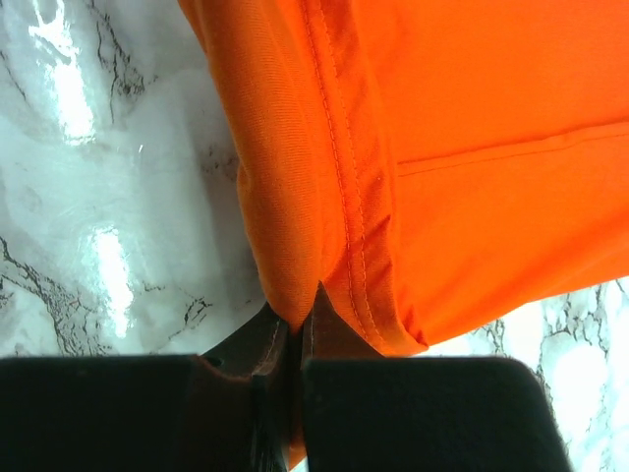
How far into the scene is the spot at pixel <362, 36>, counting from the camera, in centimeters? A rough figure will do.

about 15 centimeters

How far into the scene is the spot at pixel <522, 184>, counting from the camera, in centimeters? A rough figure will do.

about 18 centimeters

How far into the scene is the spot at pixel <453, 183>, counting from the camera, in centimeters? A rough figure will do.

about 17 centimeters

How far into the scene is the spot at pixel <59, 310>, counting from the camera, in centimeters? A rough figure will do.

about 14 centimeters

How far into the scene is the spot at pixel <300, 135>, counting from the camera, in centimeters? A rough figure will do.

about 10 centimeters

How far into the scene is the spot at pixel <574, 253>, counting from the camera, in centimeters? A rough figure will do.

about 19 centimeters

